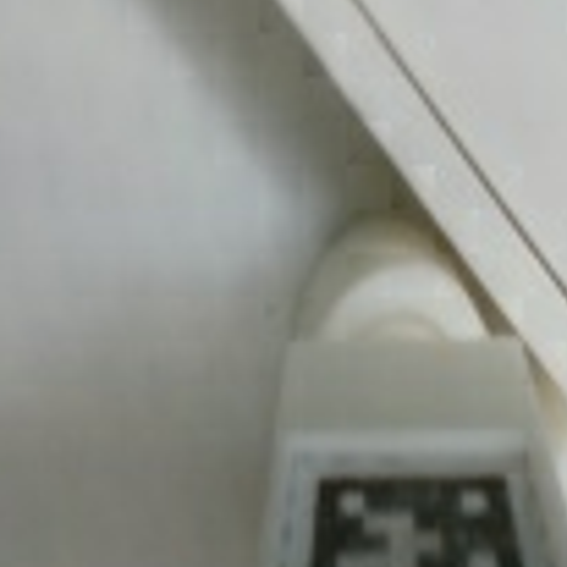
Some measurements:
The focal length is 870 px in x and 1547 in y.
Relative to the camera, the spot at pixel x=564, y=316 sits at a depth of 12.2 centimetres.
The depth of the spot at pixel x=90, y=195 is 14.7 centimetres.
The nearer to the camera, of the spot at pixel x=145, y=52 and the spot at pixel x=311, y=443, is the spot at pixel x=311, y=443.
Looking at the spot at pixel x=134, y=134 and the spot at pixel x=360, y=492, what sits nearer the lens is the spot at pixel x=360, y=492.
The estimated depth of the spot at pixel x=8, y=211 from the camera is 14.7 centimetres.
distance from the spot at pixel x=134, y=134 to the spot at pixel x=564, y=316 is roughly 7.1 centimetres
